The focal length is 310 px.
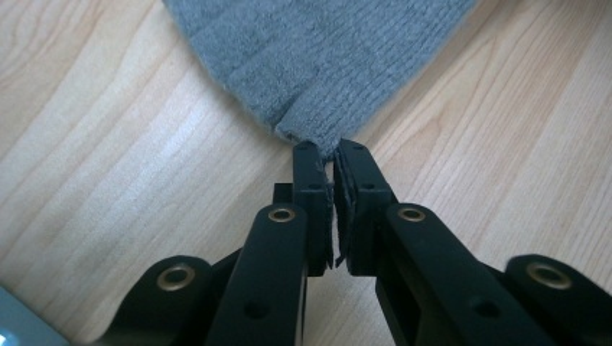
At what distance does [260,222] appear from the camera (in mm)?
71

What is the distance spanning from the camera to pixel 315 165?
0.090 meters

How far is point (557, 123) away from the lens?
135 millimetres

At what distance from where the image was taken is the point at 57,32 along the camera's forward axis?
0.123m

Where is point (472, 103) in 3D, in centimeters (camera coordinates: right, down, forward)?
(7.1, -3.0, 13.3)

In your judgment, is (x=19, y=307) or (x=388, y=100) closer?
(x=19, y=307)

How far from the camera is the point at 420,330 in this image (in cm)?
5.6

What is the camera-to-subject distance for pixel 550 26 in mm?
148

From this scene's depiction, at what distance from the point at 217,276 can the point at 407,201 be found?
0.080 m

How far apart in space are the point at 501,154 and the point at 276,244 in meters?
0.110

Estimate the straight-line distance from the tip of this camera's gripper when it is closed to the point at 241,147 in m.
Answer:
0.031

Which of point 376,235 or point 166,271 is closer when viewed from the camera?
point 166,271

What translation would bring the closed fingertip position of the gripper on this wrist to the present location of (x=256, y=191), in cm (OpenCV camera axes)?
(-2.3, 1.1, 0.7)

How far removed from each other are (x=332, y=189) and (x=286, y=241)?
1.45 inches

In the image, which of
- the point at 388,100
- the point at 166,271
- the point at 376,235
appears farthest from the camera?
the point at 388,100

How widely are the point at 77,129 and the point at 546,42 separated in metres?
0.204

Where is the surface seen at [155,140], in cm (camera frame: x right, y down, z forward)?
(-5.6, -1.2, 11.6)

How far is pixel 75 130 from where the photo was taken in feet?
0.373

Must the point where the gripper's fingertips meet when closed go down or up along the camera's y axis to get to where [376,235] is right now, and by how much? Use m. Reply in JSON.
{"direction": "down", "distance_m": 0.021}

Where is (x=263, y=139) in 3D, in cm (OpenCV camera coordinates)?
(-1.6, -1.3, 12.0)

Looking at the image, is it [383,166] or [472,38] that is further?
[472,38]

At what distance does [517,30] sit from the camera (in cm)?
14.6

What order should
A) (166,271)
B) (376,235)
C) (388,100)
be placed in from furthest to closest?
1. (388,100)
2. (376,235)
3. (166,271)

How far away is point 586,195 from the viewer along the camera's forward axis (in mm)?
128

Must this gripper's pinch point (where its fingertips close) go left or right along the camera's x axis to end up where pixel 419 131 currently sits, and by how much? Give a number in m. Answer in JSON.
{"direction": "right", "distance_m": 0.041}

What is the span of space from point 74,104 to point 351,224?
0.366 feet
